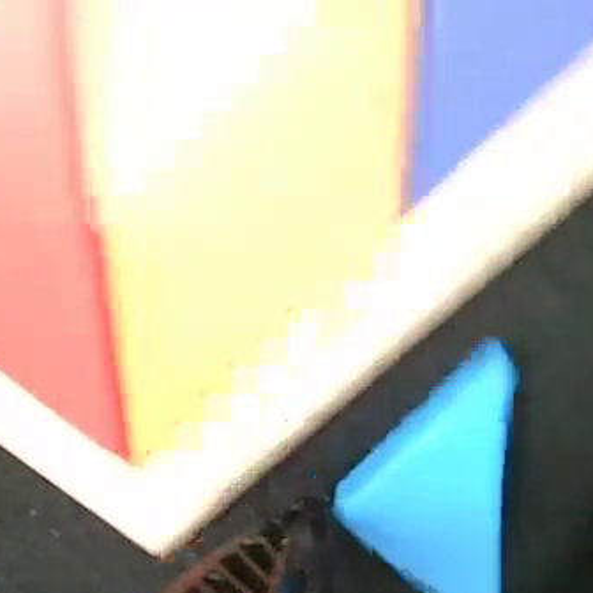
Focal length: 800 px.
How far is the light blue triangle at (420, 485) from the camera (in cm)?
12.3
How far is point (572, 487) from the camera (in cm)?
12.9
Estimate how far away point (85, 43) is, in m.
0.094
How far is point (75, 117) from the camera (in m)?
0.097
